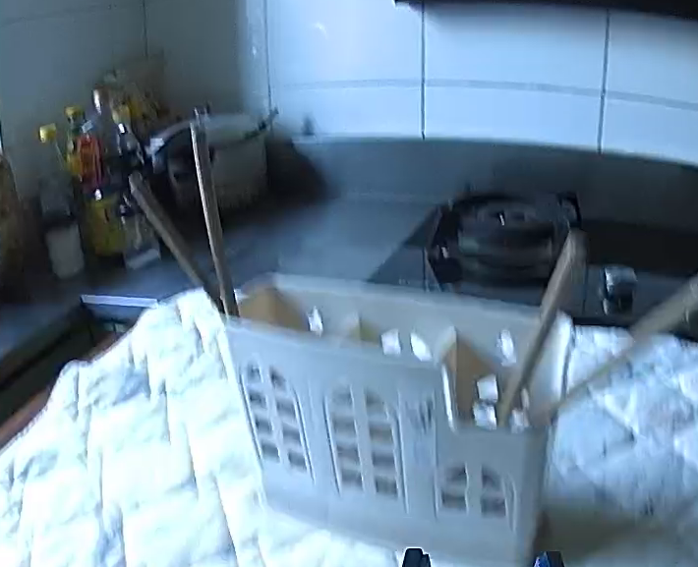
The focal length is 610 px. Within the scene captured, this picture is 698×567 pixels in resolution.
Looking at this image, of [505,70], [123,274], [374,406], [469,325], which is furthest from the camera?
[505,70]

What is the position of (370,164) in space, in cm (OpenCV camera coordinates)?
(3.5, -23.3, 117.3)

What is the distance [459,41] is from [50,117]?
783 millimetres

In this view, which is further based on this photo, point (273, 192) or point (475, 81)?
point (273, 192)

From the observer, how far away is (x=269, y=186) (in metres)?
1.27

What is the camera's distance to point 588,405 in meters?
0.47

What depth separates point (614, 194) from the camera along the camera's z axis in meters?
1.00

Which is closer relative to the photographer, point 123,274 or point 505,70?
point 123,274

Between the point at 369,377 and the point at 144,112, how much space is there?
3.655 ft

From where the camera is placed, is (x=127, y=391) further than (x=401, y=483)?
Yes

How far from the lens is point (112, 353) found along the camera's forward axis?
64.1 centimetres

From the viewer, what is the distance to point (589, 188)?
1021 mm

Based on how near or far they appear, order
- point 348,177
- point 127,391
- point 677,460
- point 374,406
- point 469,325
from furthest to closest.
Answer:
point 348,177 → point 127,391 → point 677,460 → point 469,325 → point 374,406

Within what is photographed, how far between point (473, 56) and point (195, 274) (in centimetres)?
87.7

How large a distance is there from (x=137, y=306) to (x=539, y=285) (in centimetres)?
55.5

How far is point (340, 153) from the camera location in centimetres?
118.8

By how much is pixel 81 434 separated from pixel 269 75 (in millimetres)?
909

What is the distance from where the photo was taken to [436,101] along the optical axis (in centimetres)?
110.7

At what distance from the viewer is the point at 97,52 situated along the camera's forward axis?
116.3 cm

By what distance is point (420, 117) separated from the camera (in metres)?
1.13

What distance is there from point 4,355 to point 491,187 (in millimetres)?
858

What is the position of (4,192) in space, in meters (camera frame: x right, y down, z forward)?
(-0.544, -0.170, 0.839)

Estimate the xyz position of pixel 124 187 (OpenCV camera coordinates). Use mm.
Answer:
(-384, -176, 981)
